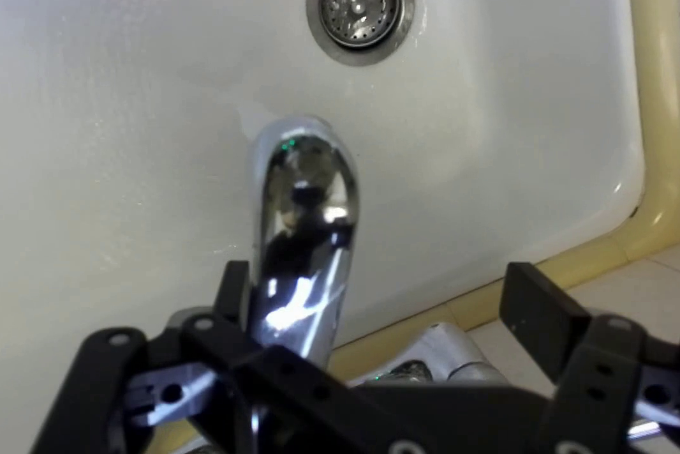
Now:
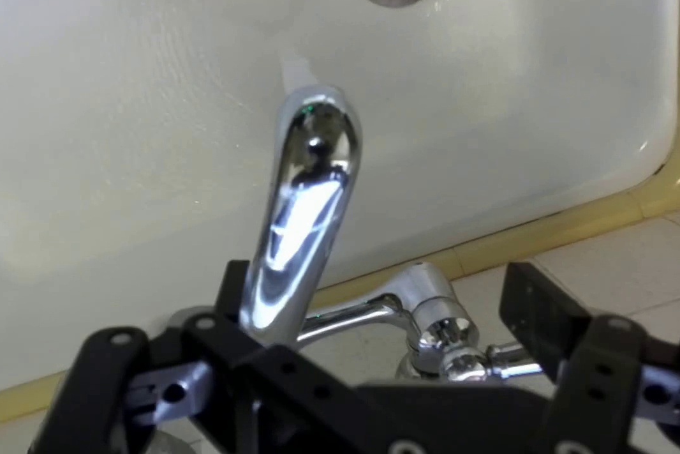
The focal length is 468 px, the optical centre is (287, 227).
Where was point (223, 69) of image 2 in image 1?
[188, 130]
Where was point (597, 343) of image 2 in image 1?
on the gripper
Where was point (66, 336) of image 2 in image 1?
[9, 439]
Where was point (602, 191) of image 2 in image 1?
[583, 236]
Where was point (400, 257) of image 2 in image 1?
[390, 317]
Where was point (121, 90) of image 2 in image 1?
[76, 154]
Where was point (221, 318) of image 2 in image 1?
on the gripper
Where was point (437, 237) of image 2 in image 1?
[427, 293]
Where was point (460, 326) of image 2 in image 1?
hidden
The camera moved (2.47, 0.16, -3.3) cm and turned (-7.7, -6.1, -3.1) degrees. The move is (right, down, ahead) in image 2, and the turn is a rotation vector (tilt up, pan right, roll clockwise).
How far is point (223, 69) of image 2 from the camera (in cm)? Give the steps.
In image 1: (188, 130)
Lens distortion: small
With the camera's turn undone = (188, 130) rotated by (7.7, 6.1, 3.1) degrees = (244, 60)
Parallax in x = 244 - 223 = 21 px
Pixels from centre = 244 - 287 = -43 px
Depth = (focal length * move right - pixels from centre * move ahead) / parallax = (468 * 2.47 - (-43) * (-3.3)) / 21 = (1155.96 - 141.9) / 21 = 1014.06 / 21 = 48.3 cm
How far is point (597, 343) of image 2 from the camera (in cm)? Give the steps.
In image 1: it moves with the camera, so can't triangulate
Depth by eye ≈ 10.5 cm
